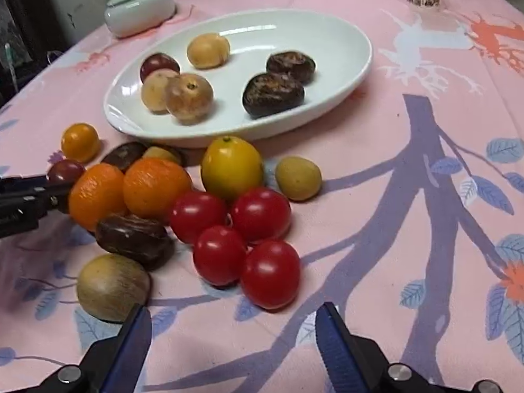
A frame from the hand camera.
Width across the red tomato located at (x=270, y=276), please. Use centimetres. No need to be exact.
3 centimetres
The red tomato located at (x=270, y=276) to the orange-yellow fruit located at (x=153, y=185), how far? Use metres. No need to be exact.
0.09 metres
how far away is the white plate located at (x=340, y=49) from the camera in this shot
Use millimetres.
272 millimetres
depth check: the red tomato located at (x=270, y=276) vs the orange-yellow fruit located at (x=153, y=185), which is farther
the orange-yellow fruit
